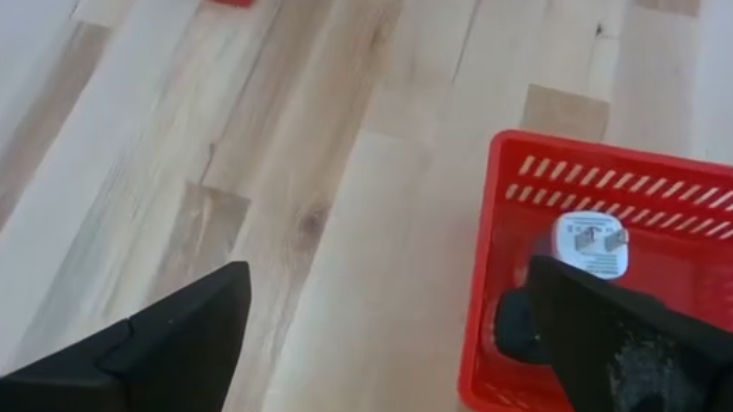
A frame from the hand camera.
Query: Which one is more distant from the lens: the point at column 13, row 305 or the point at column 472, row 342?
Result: The point at column 13, row 305
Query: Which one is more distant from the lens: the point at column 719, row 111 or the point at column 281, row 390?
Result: The point at column 719, row 111
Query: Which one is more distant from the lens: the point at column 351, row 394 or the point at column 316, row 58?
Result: The point at column 316, row 58
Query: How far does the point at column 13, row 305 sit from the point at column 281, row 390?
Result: 15.2 centimeters
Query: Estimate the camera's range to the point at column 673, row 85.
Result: 26.6 centimeters
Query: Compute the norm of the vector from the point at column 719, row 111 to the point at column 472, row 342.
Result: 21.2 centimeters
